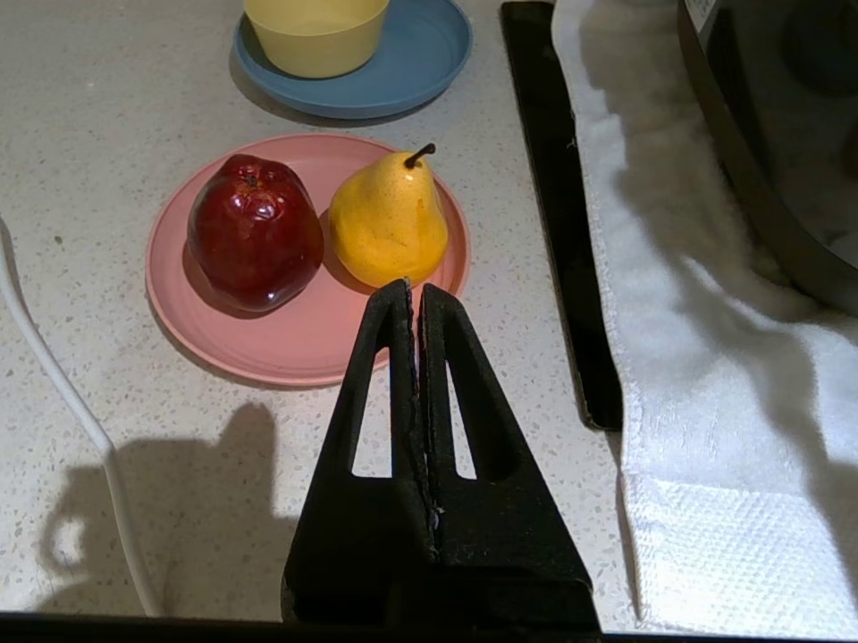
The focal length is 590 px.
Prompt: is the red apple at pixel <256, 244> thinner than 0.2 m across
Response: Yes.

